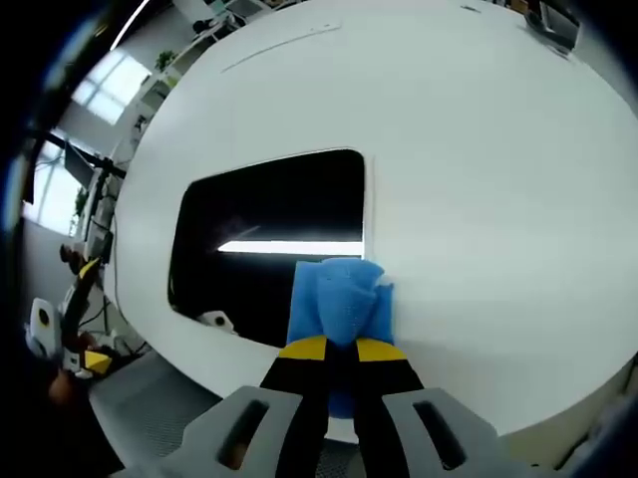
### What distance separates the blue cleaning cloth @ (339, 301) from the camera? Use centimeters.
Estimated at 10.1 cm.

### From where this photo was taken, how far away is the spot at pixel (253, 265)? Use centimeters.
16.3 cm.

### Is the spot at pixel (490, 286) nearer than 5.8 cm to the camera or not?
no

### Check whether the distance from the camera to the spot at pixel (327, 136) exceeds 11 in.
no

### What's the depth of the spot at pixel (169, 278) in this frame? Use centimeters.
The camera is 20.0 cm from the spot at pixel (169, 278).

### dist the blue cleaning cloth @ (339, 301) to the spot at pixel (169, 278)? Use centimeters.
The distance is about 22.6 cm.

